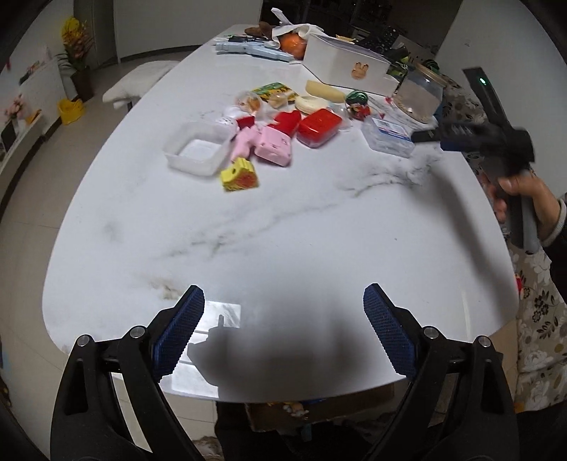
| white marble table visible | YES |
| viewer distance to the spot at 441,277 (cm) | 22.3 |
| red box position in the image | 319,127 |
